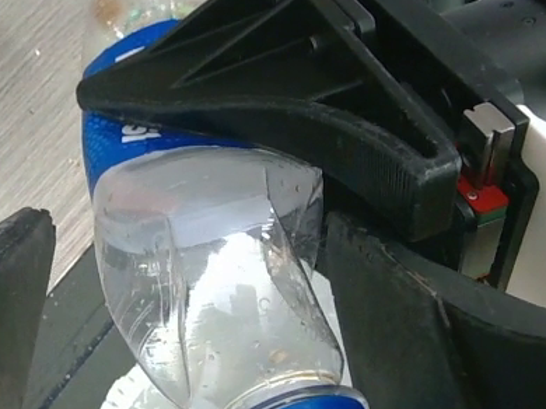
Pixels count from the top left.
<question>If only the right half of the picture were kept, would the blue label at (111, 142) be cropped out?
Options: yes | no</question>
<answer>yes</answer>
<question>Would a block dropped immediately to the image-left of the blue label at (111, 142) crowd the space between the blue label at (111, 142) and the bottle at (207, 223)?
Options: no | yes</question>
<answer>no</answer>
